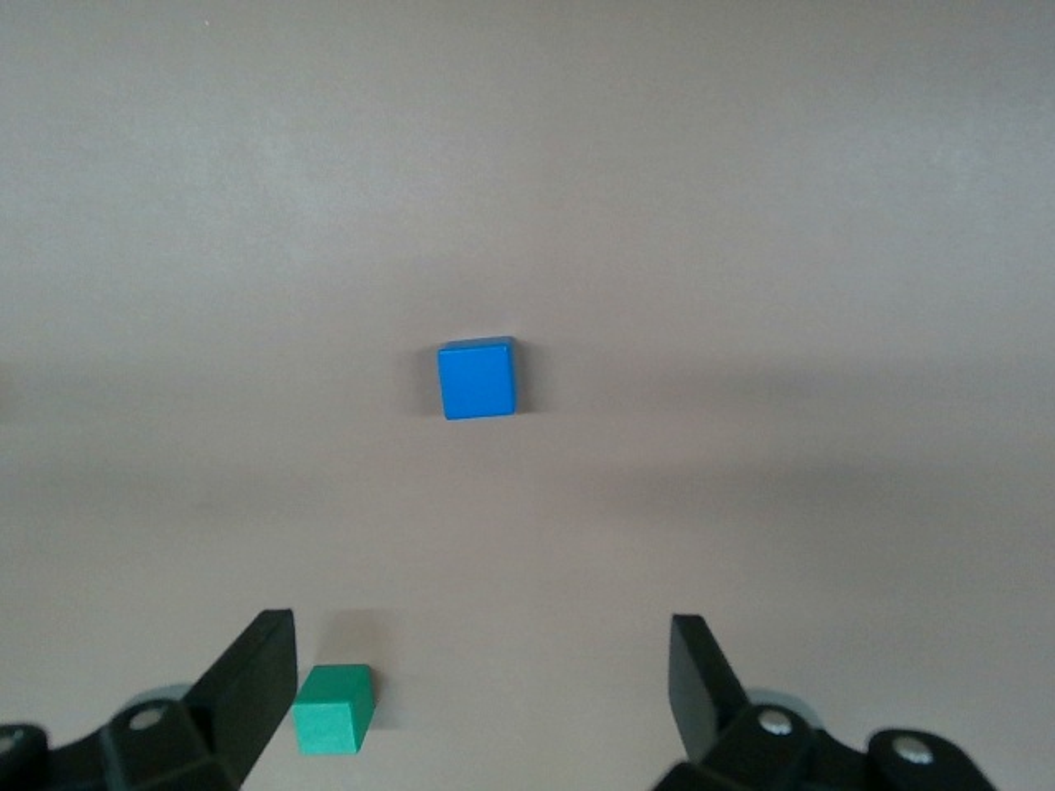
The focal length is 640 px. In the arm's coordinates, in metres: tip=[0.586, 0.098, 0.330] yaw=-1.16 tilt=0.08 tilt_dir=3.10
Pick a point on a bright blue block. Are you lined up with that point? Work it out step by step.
Bright blue block: pixel (478, 379)
Going straight down, the gripper lands at: (529, 392)
Offset right in the picture ≈ -0.034 m
Offset up in the picture ≈ 0.018 m
Picture right, in the arm's axes = (cos(yaw), sin(yaw)) = (cos(-1.16), sin(-1.16)) = (0.399, -0.917)
Picture up, in the arm's axes = (-sin(yaw), cos(yaw)) = (0.917, 0.399)
Move = offset right × picture right + offset up × picture up = -0.034 × (0.399, -0.917) + 0.018 × (0.917, 0.399) = (0.003, 0.038) m
Target = tip + move = (0.586, 0.098) + (0.003, 0.038) = (0.589, 0.136) m
Length of the move = √(0.003² + 0.038²) = 0.038 m
Lined up (within 0.02 m)? 0.038 ≥ 0.02, so no
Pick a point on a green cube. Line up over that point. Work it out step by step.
Green cube: pixel (335, 699)
Going straight down, the gripper lands at: (529, 392)
Offset right in the picture ≈ -0.158 m
Offset up in the picture ≈ -0.246 m
Picture right, in the arm's axes = (cos(yaw), sin(yaw)) = (cos(-1.16), sin(-1.16)) = (0.399, -0.917)
Picture up, in the arm's axes = (-sin(yaw), cos(yaw)) = (0.917, 0.399)
Move = offset right × picture right + offset up × picture up = -0.158 × (0.399, -0.917) + (-0.246) × (0.917, 0.399) = (-0.289, 0.047) m
Target = tip + move = (0.586, 0.098) + (-0.289, 0.047) = (0.297, 0.145) m
Length of the move = √((-0.289)² + 0.047²) = 0.293 m
Lined up before moving (within 0.02 m)? 0.293 ≥ 0.02, so no
